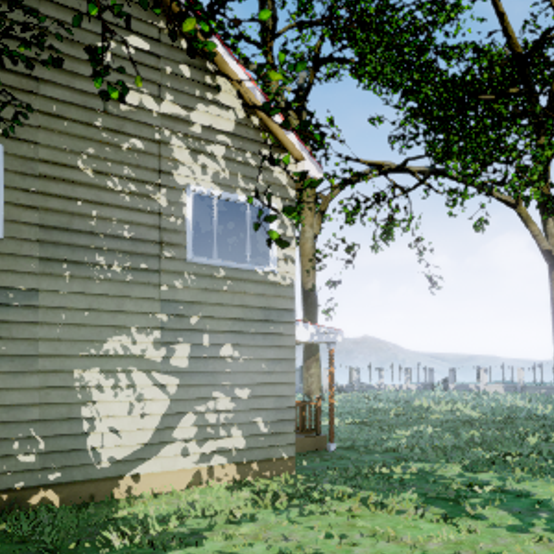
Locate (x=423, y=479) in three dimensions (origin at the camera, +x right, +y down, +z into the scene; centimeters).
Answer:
(290, 400, 1103)

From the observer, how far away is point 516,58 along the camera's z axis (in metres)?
21.3

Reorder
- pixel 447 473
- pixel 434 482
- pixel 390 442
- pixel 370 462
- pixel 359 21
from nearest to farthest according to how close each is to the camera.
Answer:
1. pixel 434 482
2. pixel 447 473
3. pixel 370 462
4. pixel 390 442
5. pixel 359 21

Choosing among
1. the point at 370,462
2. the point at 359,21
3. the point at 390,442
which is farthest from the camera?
the point at 359,21

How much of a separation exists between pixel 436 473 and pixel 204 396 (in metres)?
5.09

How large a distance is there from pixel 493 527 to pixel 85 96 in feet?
29.7

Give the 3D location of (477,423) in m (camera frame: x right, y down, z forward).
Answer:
(7.53, 5.56, 21.26)

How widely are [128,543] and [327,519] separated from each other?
279 cm

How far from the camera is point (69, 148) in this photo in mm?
9934

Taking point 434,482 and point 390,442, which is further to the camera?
point 390,442

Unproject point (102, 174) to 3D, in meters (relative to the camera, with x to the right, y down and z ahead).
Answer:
(-2.84, -1.59, 10.21)

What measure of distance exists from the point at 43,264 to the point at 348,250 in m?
12.7

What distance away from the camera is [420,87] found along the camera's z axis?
25.8m

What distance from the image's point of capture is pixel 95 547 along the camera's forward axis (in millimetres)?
6825

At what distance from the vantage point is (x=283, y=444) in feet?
38.0

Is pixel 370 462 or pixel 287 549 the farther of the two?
pixel 370 462

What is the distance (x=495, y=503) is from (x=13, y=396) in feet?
25.0

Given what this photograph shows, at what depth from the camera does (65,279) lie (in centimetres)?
958

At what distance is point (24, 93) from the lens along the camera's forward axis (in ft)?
31.7

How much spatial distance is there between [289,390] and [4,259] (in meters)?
5.70

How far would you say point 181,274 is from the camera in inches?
425

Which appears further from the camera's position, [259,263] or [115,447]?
[259,263]

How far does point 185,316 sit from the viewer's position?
35.2ft
